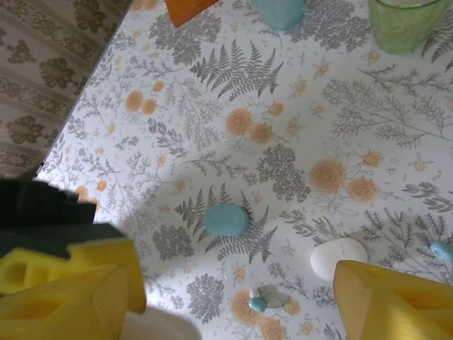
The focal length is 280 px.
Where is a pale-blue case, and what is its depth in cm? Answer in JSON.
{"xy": [226, 220], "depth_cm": 35.7}
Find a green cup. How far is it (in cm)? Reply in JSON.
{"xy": [407, 21], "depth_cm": 27.0}
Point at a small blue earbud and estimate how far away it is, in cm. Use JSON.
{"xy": [258, 305], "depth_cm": 33.2}
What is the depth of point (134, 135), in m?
0.485
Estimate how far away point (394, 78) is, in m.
0.331
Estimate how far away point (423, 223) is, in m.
0.292
